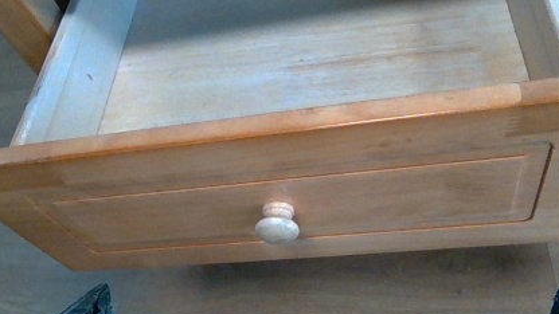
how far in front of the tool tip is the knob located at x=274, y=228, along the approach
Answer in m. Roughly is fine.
0.17
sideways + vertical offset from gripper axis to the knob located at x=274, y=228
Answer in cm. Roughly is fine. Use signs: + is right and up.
-1, -10
